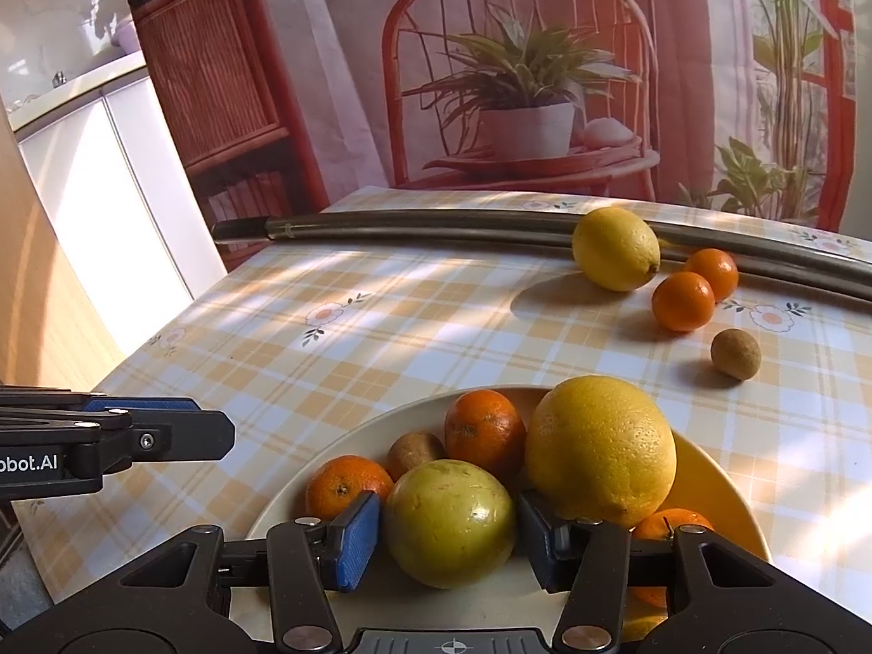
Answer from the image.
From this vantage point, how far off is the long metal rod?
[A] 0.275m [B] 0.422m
[A]
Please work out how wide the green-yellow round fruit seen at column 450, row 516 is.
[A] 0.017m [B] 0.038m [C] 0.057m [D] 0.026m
[B]
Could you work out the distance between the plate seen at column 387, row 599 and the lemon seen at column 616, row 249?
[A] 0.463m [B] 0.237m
[B]
